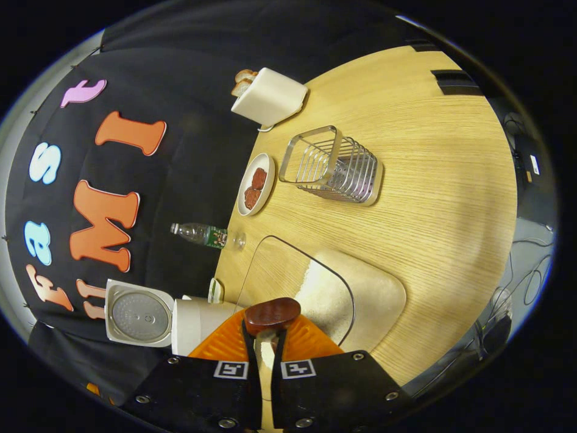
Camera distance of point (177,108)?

56.3 cm

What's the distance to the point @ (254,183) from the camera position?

55.8 cm

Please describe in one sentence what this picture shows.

The picture is a wide-angle view of a table holding a wire basket, a dish of food and other kitchen items, with a gripper in the foreground and colourful letters on a dark backdrop.

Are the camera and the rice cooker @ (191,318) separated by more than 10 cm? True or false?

true

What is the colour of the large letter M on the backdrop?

Orange-red

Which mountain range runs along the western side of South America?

The Andes run along the western side of South America.

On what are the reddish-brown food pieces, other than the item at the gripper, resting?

The reddish-brown food pieces are resting on a white oval dish.

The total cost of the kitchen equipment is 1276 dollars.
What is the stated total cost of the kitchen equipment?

The stated total cost of the kitchen equipment is 1276 dollars.

